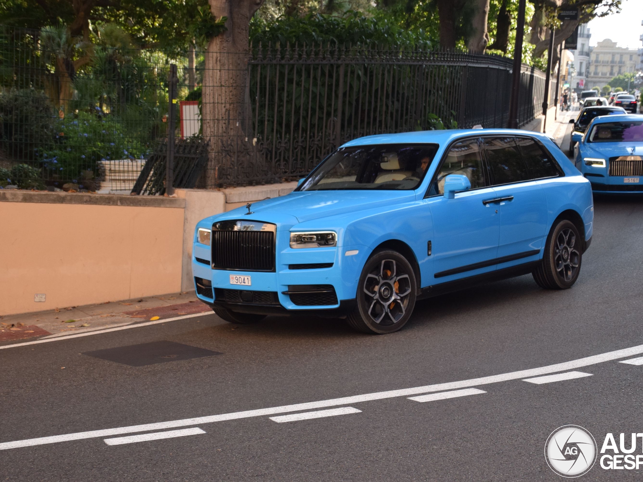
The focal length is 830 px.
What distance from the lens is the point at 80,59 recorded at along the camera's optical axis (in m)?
15.9

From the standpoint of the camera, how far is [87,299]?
9.54m

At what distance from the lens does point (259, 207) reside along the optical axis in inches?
298

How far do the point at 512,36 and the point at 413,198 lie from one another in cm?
3503

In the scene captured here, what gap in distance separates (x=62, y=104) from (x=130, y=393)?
16.4 ft

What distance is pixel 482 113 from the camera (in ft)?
68.5

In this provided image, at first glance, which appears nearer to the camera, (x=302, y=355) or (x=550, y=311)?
(x=302, y=355)

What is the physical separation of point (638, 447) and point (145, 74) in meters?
7.66

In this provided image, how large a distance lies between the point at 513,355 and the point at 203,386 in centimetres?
243

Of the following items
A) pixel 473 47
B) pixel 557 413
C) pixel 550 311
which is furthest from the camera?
pixel 473 47

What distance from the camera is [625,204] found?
16.6 metres

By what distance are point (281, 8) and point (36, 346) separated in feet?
114

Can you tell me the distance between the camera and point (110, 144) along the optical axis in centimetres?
1014

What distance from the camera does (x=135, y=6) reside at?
105ft

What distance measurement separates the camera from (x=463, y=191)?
794 centimetres

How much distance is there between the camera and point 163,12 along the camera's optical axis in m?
31.2

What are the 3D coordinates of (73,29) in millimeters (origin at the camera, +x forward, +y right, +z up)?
(32982, -9895, 8444)

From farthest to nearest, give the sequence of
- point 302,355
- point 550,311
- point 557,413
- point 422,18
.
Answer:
point 422,18 > point 550,311 > point 302,355 > point 557,413

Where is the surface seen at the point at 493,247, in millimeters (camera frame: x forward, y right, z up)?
(8155, 1697, -64)

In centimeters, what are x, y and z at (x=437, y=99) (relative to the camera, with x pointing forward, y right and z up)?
(1556, 218, 266)

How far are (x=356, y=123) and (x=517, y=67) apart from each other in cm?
1138

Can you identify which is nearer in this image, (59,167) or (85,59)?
(59,167)

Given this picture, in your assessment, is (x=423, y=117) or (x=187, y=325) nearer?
(x=187, y=325)
